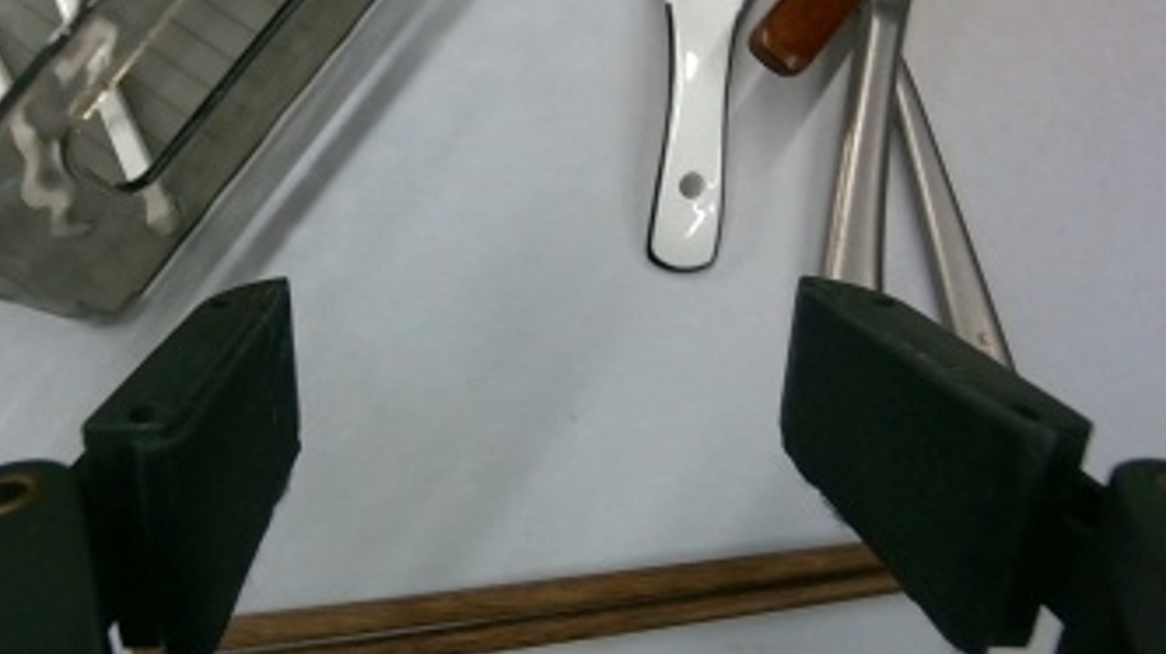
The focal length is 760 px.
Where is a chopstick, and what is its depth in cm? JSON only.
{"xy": [456, 624], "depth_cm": 17.6}
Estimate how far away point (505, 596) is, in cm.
17.5
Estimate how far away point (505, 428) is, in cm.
18.6
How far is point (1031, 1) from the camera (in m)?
0.202
